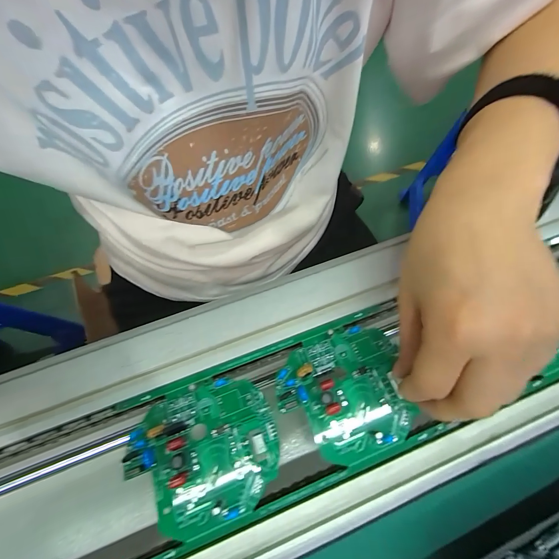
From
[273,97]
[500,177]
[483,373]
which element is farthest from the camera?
[273,97]

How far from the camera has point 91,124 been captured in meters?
0.160

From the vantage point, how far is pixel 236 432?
192mm

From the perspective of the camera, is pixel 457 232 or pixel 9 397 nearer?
pixel 457 232

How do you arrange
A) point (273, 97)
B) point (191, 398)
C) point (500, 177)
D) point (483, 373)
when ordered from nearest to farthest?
point (483, 373)
point (500, 177)
point (273, 97)
point (191, 398)

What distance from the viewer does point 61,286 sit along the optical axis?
4.116 feet

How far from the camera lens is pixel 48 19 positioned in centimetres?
13.4

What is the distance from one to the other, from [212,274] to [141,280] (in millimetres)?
118

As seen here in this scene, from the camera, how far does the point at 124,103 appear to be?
0.529 ft

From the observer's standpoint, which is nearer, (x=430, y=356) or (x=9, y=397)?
(x=430, y=356)

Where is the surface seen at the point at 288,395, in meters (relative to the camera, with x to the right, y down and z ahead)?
(0.007, 0.082, 0.201)

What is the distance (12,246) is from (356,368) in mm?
1499

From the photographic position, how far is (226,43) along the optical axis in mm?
157

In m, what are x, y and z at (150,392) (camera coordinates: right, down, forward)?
(-0.092, 0.081, 0.203)

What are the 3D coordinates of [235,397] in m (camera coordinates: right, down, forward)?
(-0.031, 0.084, 0.201)

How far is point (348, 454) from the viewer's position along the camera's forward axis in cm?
18.3

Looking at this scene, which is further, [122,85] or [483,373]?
[122,85]

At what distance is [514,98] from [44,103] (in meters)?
0.274

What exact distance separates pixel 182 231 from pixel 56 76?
0.140 metres

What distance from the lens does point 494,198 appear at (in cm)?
15.0

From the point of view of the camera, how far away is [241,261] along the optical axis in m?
0.300

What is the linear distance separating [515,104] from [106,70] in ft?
0.787

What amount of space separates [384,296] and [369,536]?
0.153 metres
